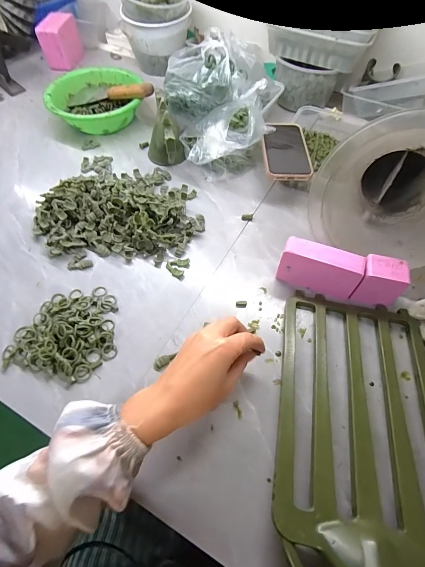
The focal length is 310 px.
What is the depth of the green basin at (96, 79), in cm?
66.8
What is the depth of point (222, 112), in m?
0.525
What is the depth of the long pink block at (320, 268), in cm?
44.2
